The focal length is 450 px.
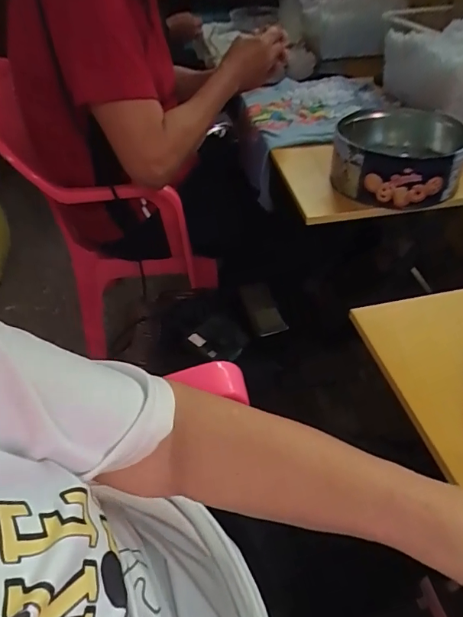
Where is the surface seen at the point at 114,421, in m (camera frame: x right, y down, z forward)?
(-0.069, 0.067, 0.267)

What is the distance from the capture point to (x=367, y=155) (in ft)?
2.052

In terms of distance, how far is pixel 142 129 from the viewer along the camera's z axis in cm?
74.5

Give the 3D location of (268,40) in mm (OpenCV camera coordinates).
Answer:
(69, -496, 845)

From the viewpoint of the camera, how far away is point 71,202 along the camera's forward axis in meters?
0.864

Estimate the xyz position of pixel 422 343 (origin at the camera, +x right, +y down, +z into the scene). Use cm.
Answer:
(21.2, 3.9, 49.6)

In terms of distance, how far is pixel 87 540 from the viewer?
0.225m

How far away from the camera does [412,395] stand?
49.6 cm

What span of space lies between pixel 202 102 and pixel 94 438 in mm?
737

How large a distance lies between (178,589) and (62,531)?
130mm

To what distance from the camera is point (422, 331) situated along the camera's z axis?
496mm

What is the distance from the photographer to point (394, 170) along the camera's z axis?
24.28 inches

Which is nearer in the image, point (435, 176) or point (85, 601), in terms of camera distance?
point (85, 601)

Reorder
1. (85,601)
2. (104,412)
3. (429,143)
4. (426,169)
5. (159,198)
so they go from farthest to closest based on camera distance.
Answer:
(159,198) > (429,143) > (426,169) > (104,412) > (85,601)

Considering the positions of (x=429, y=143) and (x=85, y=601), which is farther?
(x=429, y=143)

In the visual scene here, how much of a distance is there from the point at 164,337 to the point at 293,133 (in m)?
0.483

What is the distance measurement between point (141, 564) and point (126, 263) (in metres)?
0.799

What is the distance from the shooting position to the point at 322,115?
976 millimetres

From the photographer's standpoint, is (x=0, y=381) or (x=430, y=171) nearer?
(x=0, y=381)

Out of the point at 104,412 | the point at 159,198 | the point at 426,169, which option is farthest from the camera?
the point at 159,198

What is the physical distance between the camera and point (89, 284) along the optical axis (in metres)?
1.144

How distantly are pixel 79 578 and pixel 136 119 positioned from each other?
680mm

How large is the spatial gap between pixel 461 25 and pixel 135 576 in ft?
4.027
